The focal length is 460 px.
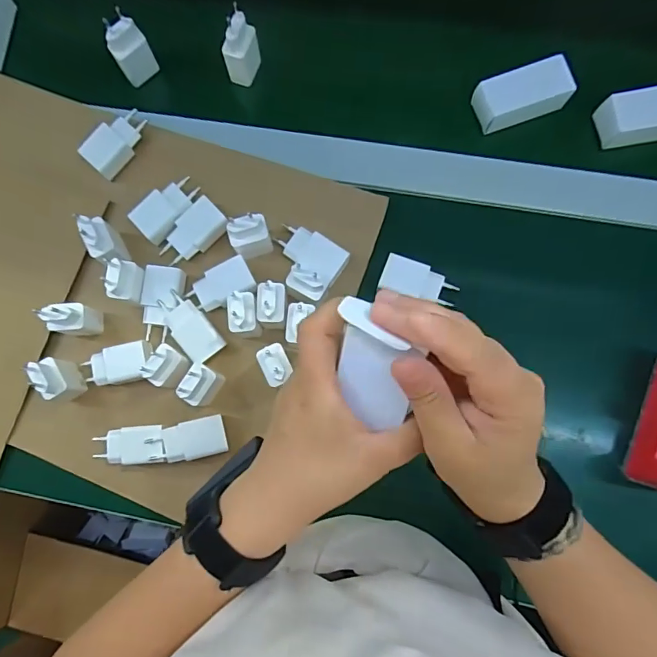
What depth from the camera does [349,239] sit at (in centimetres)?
63.0

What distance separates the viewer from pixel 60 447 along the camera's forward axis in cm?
46.5

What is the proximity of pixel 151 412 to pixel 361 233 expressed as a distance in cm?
35.1

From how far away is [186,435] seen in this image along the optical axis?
0.443 meters

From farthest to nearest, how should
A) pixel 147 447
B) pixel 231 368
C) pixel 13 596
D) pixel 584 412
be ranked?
pixel 13 596, pixel 584 412, pixel 231 368, pixel 147 447

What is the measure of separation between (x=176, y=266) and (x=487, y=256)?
51.4 centimetres

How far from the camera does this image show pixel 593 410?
708mm

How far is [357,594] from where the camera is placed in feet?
0.853

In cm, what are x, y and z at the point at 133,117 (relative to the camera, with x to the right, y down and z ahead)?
(-21.9, -23.4, 52.0)

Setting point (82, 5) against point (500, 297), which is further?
point (500, 297)

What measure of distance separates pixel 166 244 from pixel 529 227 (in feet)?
1.772

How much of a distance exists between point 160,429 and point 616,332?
62.7cm

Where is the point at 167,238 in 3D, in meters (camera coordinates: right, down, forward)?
(-0.175, -0.096, 0.493)

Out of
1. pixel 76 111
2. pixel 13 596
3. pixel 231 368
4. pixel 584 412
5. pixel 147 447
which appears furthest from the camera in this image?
pixel 13 596

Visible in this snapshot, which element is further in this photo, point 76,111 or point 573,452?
point 76,111

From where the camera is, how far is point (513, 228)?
753mm

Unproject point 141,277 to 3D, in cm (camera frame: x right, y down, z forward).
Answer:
(-19.7, -5.3, 47.3)

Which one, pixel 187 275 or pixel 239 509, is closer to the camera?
pixel 239 509

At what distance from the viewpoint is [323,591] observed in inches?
10.13

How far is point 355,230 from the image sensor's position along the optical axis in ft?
2.050

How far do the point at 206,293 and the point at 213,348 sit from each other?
0.058 meters

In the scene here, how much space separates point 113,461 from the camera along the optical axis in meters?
0.449

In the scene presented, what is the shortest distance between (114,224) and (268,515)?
414mm
